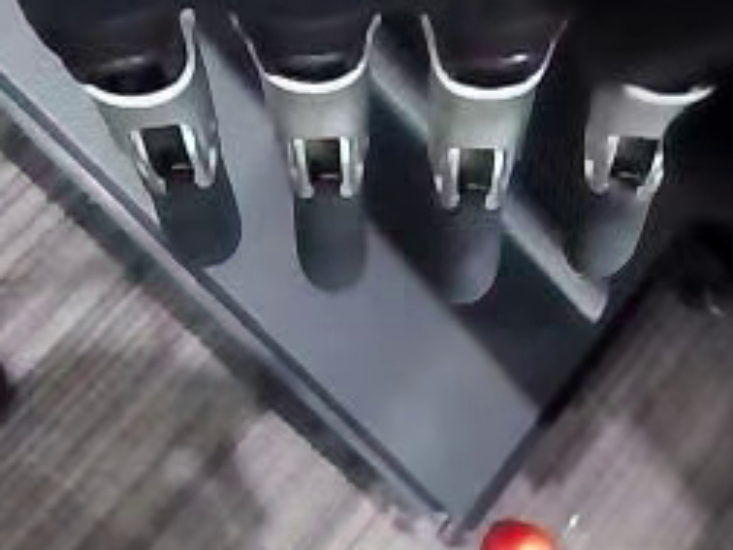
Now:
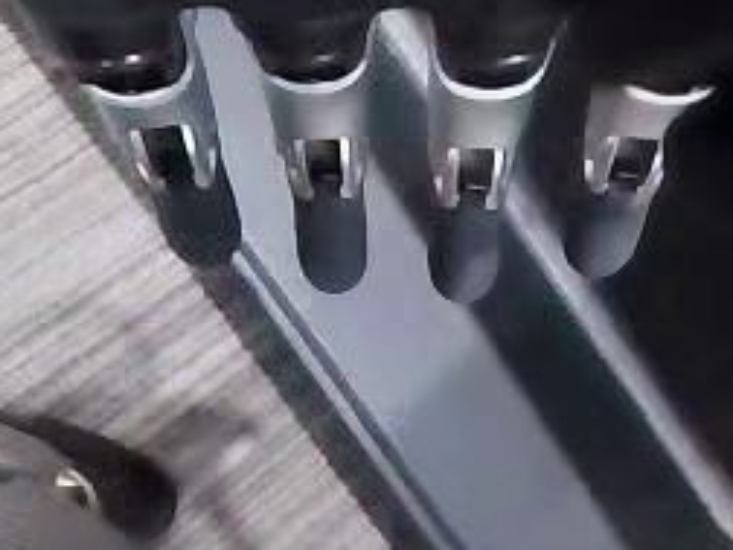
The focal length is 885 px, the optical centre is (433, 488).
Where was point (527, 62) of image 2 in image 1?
on the gripper
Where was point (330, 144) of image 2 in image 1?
on the gripper
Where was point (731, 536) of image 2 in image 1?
[593, 320]
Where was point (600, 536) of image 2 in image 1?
[451, 337]
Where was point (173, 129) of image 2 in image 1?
on the gripper
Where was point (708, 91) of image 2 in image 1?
on the gripper
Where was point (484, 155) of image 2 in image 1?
on the gripper
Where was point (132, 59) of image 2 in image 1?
on the gripper
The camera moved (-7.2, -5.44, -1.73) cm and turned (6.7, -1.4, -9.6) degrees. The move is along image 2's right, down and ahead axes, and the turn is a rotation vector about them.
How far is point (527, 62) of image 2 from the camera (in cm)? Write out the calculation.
In image 1: it moves with the camera, so can't triangulate
Estimated depth ≈ 11.9 cm
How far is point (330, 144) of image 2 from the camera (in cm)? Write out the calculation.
In image 1: it moves with the camera, so can't triangulate
Estimated depth ≈ 14.3 cm
